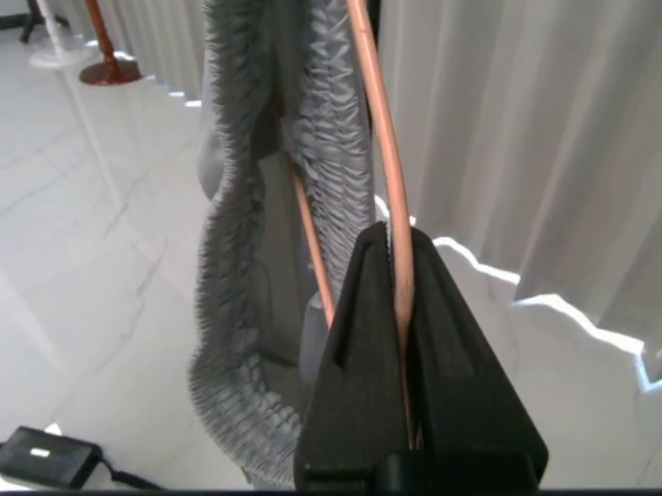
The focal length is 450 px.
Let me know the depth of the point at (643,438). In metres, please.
It's about 1.065 m away.
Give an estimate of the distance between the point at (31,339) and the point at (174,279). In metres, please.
Estimated: 0.428 m.
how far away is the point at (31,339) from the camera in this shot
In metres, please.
It's about 1.288 m away.
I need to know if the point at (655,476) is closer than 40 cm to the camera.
no
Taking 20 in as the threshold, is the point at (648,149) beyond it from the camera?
yes
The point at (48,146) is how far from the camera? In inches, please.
That's 83.4 in.
